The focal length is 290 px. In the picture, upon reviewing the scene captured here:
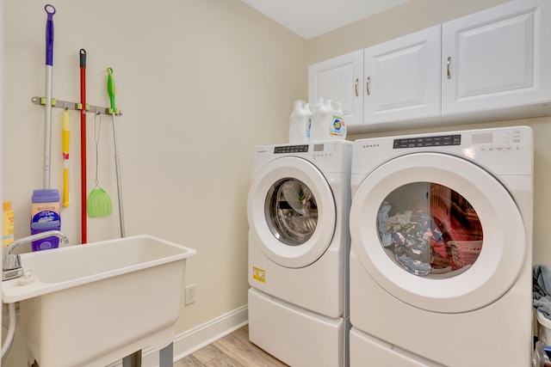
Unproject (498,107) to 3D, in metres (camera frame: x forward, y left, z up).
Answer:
(1.42, -1.11, 0.38)

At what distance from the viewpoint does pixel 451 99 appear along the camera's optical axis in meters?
1.56

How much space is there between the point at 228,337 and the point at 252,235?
73 cm

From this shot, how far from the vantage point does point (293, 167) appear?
5.01 feet

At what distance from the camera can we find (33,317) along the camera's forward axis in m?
0.85

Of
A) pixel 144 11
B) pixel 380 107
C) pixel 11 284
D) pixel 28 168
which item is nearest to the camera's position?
pixel 11 284

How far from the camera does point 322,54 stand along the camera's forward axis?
97.5 inches

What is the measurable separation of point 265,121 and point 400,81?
0.97 m

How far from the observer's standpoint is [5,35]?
1.10 meters

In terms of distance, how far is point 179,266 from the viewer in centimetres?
108

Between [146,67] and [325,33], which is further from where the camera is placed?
[325,33]

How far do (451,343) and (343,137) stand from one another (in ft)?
3.71

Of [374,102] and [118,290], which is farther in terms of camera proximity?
[374,102]

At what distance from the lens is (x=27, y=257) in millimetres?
1017

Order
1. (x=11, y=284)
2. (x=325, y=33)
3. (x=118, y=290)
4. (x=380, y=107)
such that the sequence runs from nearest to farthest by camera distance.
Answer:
(x=11, y=284), (x=118, y=290), (x=380, y=107), (x=325, y=33)

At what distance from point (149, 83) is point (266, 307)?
1.40 meters

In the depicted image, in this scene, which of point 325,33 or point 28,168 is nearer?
point 28,168

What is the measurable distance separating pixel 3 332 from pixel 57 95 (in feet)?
3.09

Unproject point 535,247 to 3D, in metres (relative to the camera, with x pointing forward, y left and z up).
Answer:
(1.55, -1.40, -0.34)

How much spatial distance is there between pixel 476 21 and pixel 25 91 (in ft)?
6.89

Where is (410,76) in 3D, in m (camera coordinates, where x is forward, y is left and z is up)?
(1.71, -0.81, 0.64)

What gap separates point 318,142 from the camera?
1.48 m

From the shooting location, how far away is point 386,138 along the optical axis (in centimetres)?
127
